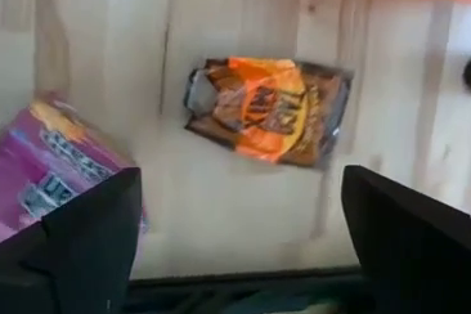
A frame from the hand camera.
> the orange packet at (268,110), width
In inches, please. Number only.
2.8
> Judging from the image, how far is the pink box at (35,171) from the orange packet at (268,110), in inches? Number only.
7.1
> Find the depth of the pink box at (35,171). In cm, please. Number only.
15.7
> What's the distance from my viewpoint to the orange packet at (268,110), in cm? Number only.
29.9
